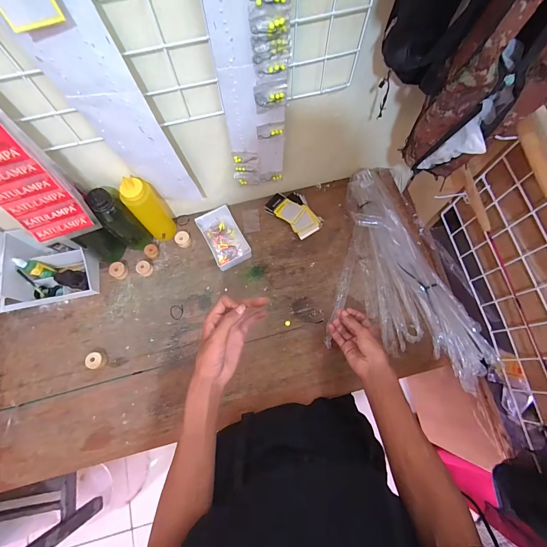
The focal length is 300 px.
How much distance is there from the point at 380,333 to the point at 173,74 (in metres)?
0.589

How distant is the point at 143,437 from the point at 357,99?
77.4 cm

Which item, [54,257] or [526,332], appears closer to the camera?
[526,332]

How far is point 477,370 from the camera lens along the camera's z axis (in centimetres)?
59.5

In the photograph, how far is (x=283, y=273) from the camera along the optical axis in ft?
2.297

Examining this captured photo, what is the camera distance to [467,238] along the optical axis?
66.4cm

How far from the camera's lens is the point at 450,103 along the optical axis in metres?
0.396

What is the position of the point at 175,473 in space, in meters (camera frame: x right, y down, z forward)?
(-0.126, 0.258, 0.389)

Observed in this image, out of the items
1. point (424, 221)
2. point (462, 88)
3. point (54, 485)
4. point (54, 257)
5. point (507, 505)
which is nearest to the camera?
point (462, 88)

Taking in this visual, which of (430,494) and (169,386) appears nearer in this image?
(430,494)

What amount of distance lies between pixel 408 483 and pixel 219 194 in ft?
2.077

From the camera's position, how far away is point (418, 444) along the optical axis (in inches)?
16.31

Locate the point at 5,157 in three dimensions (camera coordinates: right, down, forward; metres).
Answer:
(-0.367, -0.158, 0.413)

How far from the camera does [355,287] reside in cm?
68.8

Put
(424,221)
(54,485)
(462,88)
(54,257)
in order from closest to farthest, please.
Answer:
(462,88) < (54,257) < (424,221) < (54,485)

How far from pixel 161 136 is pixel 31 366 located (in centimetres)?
55.8

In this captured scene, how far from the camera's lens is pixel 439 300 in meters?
0.639

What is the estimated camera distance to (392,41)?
0.413 meters

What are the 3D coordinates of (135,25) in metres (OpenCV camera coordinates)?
(-0.162, -0.291, 0.355)

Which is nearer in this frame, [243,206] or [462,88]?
[462,88]

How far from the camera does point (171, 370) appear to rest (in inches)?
25.61

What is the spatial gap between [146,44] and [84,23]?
2.88 inches

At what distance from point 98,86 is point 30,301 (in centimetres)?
52.7
